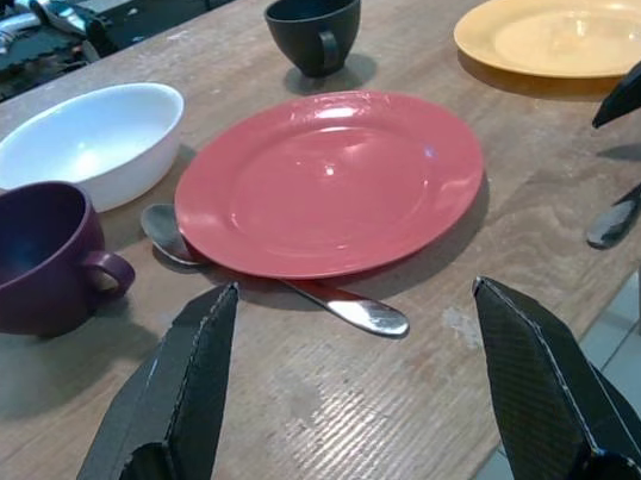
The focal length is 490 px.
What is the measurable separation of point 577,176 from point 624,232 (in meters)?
0.053

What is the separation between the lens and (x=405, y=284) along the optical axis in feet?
0.890

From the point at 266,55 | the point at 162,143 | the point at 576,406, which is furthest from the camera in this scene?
the point at 266,55

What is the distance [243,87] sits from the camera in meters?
0.507

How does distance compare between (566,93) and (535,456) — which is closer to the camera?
(535,456)

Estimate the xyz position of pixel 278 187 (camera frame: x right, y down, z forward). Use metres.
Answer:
(-0.031, -0.038, 0.353)

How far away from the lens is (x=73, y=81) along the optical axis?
626 millimetres

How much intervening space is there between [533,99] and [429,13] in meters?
0.236

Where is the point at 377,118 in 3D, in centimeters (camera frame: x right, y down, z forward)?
(4.5, -9.8, 38.8)

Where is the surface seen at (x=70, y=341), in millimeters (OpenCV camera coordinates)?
(-149, 60, 286)

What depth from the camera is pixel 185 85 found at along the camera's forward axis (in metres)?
0.544

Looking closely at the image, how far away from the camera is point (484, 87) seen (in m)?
0.412

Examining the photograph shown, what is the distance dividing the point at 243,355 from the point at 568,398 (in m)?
0.203

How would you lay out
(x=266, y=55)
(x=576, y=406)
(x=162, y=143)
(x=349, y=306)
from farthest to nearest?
(x=266, y=55)
(x=162, y=143)
(x=349, y=306)
(x=576, y=406)

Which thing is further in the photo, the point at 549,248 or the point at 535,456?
the point at 549,248

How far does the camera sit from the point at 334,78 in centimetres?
48.3

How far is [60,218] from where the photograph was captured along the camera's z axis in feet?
1.003

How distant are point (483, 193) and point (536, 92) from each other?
142 mm

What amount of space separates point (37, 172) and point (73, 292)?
0.205m

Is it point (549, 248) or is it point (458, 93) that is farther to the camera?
point (458, 93)

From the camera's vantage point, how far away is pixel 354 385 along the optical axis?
23.3 cm

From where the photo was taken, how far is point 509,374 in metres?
0.091
